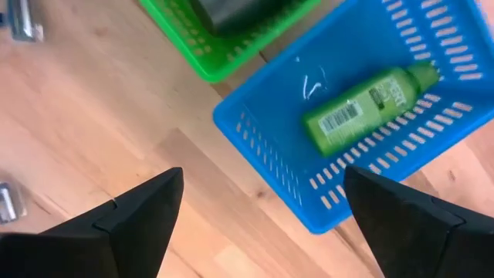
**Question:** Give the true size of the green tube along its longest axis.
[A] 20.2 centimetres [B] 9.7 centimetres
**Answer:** B

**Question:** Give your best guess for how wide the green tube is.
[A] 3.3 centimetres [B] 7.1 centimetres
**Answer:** A

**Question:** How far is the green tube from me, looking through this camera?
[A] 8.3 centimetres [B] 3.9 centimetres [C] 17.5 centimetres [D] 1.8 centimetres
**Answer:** C

